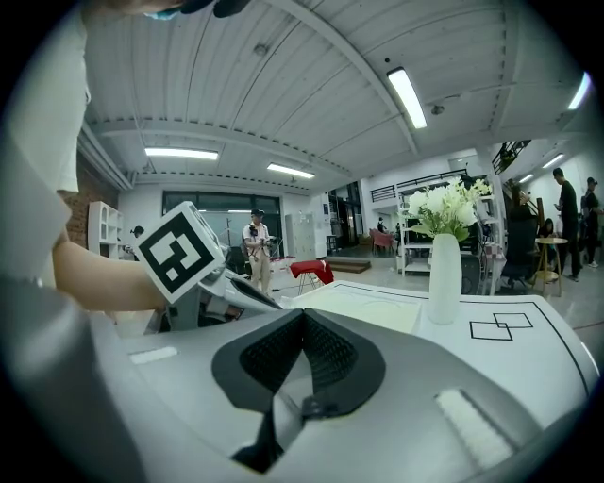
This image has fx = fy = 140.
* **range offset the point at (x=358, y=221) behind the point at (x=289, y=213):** 97 cm.
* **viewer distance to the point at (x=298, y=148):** 255 cm.
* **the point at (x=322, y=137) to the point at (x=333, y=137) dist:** 21 cm.
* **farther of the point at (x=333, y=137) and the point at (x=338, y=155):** The point at (x=338, y=155).
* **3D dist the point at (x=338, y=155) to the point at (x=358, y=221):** 317 cm.
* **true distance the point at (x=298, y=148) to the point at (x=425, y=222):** 290 cm.
